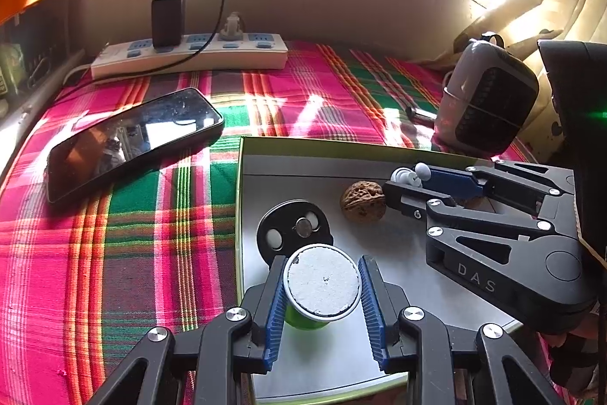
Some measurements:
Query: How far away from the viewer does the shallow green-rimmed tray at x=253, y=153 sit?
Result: It's 16.7 cm away.
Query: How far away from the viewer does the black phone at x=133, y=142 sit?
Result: It's 16.2 cm away.
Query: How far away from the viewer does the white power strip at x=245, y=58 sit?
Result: It's 27.6 cm away.
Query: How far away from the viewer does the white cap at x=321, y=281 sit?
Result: It's 10.3 cm away.
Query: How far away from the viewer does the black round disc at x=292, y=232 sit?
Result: It's 13.9 cm away.
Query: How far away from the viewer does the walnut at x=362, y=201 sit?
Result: It's 16.4 cm away.
